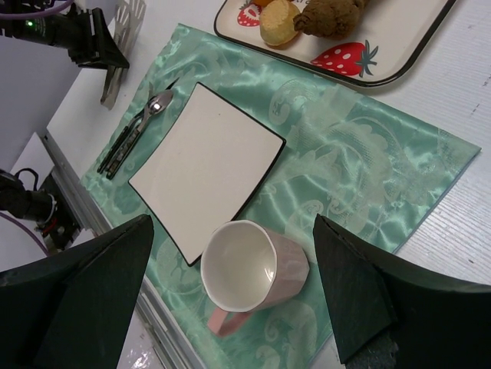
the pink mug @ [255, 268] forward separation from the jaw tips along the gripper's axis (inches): 2.3
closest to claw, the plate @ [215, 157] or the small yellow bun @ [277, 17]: plate
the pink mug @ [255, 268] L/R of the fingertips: right
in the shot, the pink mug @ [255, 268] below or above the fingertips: below
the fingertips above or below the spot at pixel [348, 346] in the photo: above
